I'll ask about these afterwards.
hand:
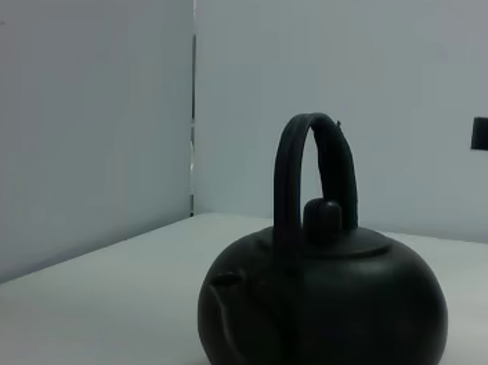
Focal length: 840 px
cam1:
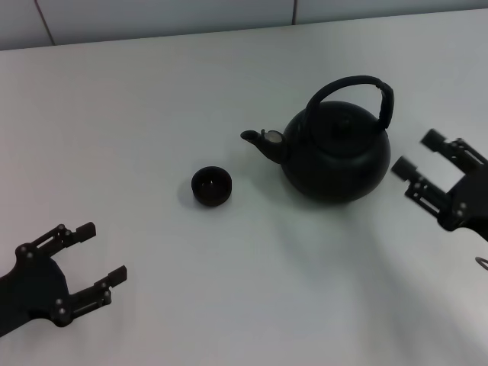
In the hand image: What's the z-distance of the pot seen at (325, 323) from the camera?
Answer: Roughly 16.4 inches
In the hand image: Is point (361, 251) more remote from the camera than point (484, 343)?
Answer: Nope
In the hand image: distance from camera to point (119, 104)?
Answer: Roughly 32.8 inches
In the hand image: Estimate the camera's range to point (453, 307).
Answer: Roughly 25.7 inches
